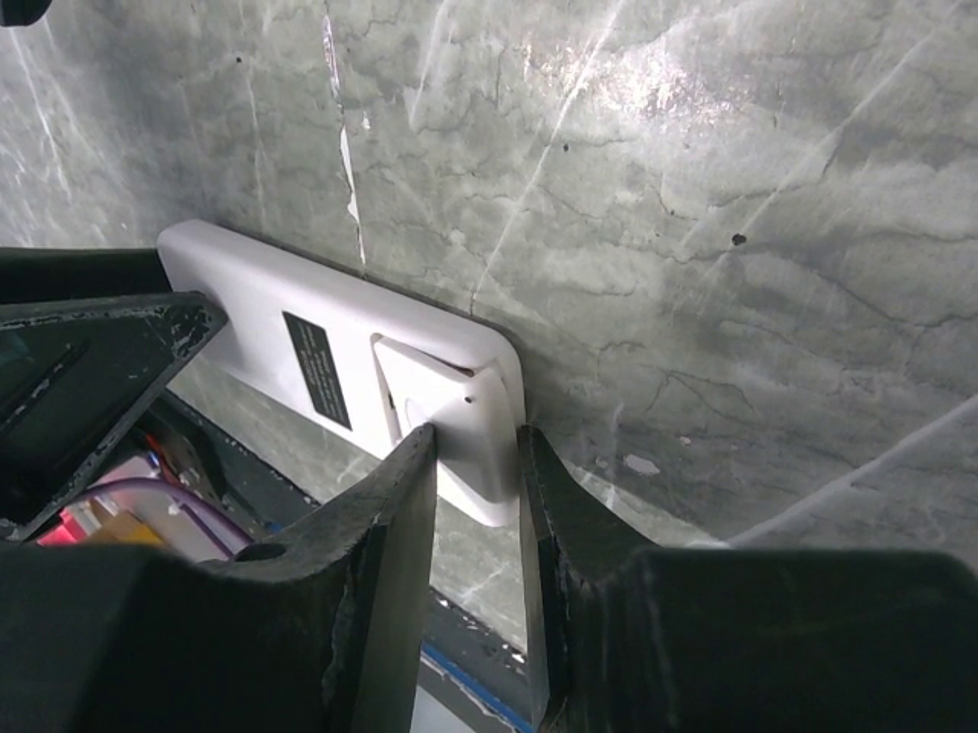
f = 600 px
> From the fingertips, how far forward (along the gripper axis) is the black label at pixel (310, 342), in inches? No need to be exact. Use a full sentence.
Only counting the approach direction, the black label at pixel (310, 342) is forward of the fingertip plane by 1 in.
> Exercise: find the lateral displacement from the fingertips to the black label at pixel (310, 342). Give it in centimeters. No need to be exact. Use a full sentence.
Measured sideways from the fingers, the position of the black label at pixel (310, 342) is 5 cm left.
